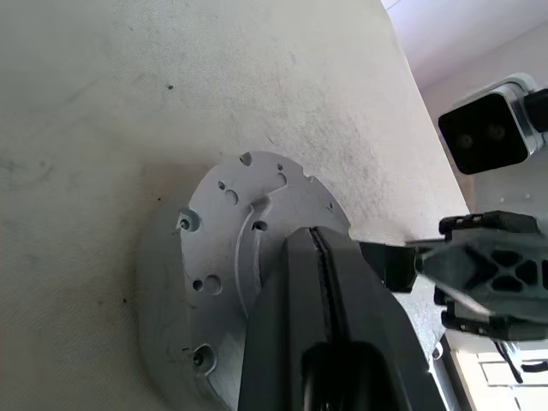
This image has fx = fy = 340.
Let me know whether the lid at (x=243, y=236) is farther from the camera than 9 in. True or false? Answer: false
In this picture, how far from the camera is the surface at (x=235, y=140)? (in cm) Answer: The camera is 16 cm from the surface at (x=235, y=140).
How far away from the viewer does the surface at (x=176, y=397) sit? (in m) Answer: About 0.09 m from the camera.
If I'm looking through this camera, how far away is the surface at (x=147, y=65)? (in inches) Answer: I'd say 5 in.
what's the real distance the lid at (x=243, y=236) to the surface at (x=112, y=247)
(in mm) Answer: Estimated: 41 mm.
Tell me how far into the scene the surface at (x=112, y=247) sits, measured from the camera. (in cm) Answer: I'd estimate 10 cm.
